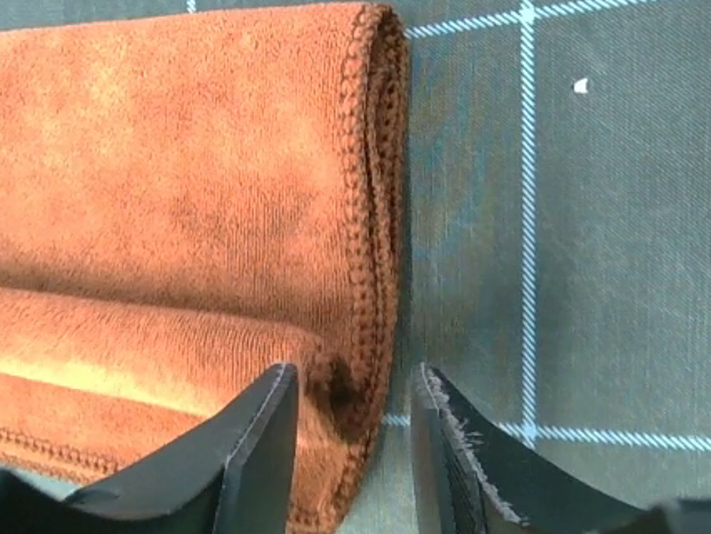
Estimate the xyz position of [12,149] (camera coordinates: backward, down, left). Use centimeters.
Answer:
(-22.3, -4.0, 11.5)

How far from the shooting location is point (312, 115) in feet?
0.566

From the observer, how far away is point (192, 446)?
0.094 m

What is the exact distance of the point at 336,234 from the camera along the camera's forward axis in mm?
176

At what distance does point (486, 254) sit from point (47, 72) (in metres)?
0.150

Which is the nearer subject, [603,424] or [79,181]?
[603,424]

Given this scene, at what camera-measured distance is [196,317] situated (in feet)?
0.567

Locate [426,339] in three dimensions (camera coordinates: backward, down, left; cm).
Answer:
(-18.4, 2.1, -2.0)

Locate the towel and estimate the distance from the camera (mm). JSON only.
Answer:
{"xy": [110, 192], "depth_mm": 208}

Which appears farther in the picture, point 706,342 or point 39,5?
point 39,5

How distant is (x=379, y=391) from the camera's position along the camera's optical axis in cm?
17.7

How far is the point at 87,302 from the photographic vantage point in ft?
0.618

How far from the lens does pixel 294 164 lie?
179mm

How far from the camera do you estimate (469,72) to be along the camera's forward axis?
177 mm

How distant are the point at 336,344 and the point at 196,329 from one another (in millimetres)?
37

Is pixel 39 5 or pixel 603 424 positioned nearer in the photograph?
pixel 603 424

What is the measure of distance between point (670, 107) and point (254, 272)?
11.6 centimetres

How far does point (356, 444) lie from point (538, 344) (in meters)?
0.055
